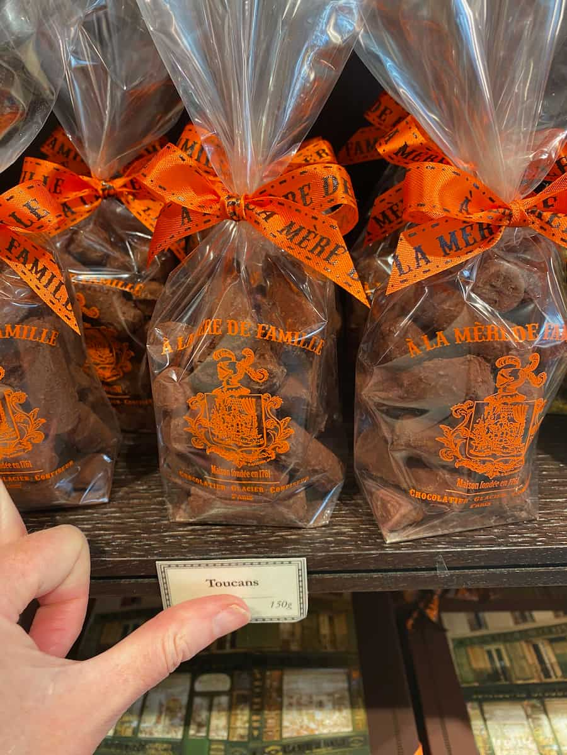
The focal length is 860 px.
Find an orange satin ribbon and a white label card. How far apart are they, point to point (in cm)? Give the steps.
Orange satin ribbon: at (269, 207), depth ≈ 40.7 cm
White label card: at (240, 581), depth ≈ 43.4 cm
Gap across the image ≈ 18.3 cm
Depth gap = 43.4 - 40.7 = 2.7 cm
Total distance = √(gap across the image² + depth gap²) = √(18.3² + 2.7²) = 18.5 cm
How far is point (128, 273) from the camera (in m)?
0.473
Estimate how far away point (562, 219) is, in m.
0.398
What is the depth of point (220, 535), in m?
0.446
